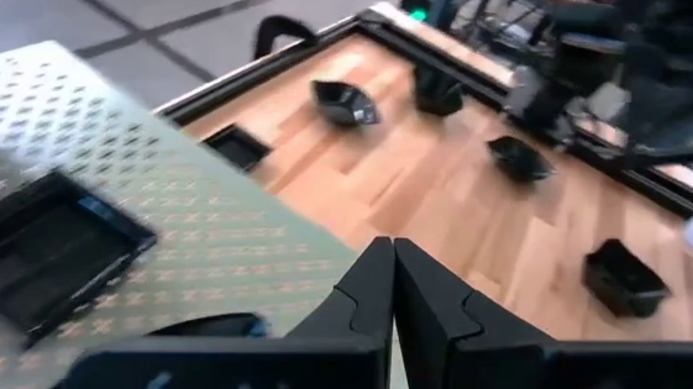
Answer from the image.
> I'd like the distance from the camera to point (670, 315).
0.474 meters
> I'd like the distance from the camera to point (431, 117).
0.620 meters
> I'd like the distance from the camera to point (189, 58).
1.981 meters
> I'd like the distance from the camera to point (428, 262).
0.088 meters
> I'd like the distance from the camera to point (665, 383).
0.036 meters
